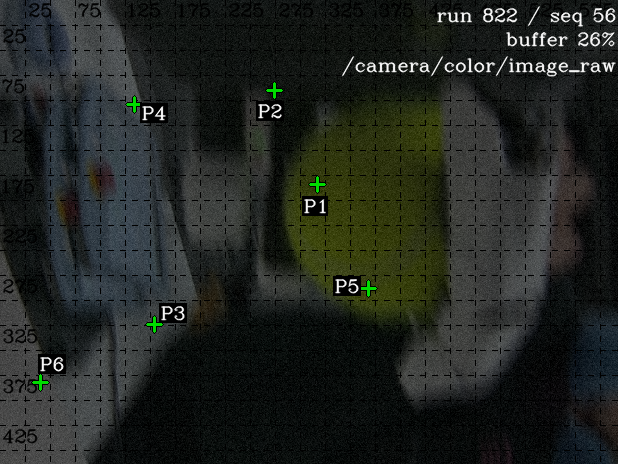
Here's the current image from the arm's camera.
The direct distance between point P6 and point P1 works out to 484 mm.
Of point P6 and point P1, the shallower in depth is point P1.
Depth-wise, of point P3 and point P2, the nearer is point P2.
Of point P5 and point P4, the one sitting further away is point P4.
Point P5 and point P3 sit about 868 mm from each other.
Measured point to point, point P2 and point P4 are 920 mm apart.
